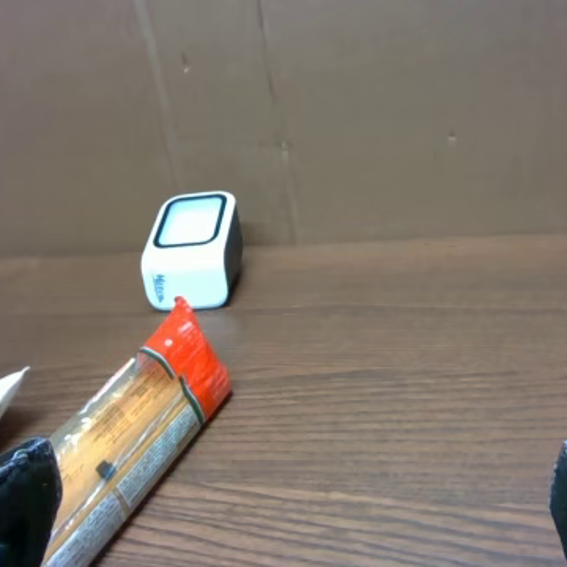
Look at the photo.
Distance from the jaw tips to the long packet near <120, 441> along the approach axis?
159 mm
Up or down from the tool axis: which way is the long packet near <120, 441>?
down
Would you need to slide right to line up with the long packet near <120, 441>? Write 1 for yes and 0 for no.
0
